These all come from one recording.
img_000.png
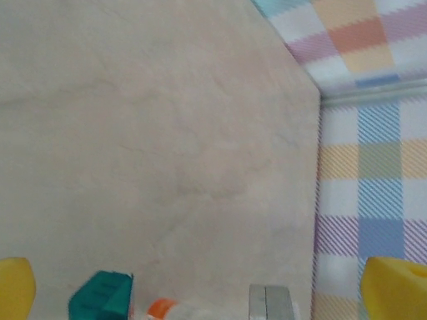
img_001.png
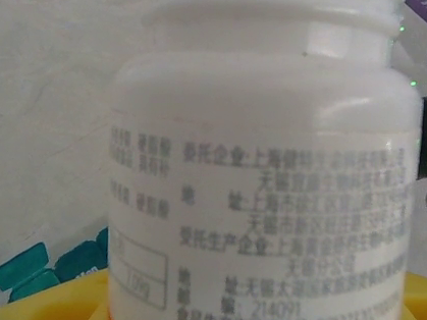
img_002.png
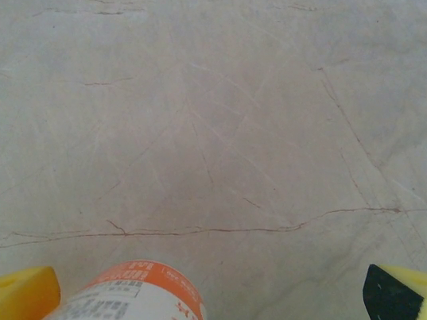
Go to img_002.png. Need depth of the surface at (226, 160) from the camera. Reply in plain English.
I'd say 0.110 metres.

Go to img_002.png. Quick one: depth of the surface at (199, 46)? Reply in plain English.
Somewhere near 0.115 metres.

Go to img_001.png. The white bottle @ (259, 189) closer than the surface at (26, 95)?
Yes

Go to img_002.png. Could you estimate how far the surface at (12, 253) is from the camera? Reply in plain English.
0.102 metres or so.

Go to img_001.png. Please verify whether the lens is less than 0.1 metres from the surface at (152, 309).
Yes

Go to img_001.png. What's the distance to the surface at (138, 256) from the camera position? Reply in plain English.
Depth: 0.058 metres.

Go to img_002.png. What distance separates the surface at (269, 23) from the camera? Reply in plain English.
0.118 metres, roughly.

